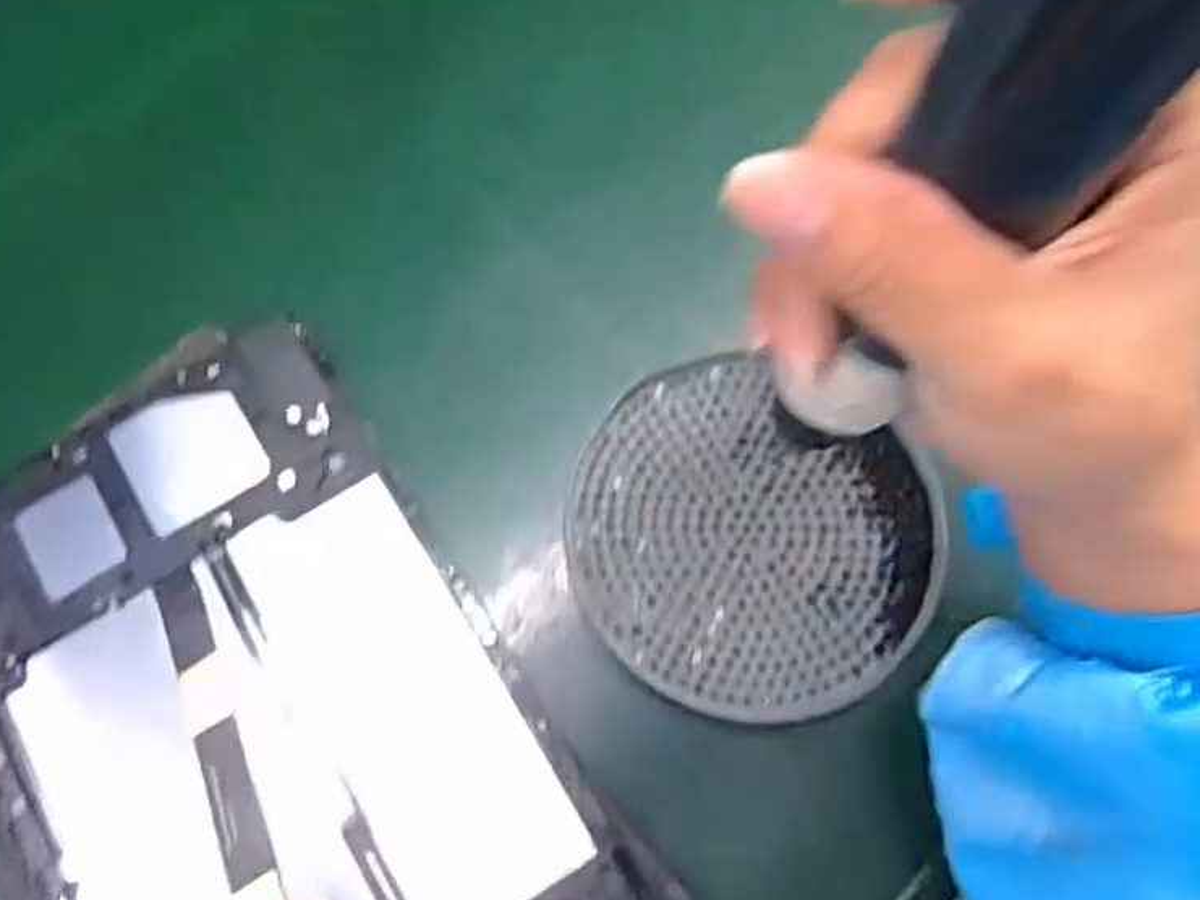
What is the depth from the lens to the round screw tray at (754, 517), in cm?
30.2
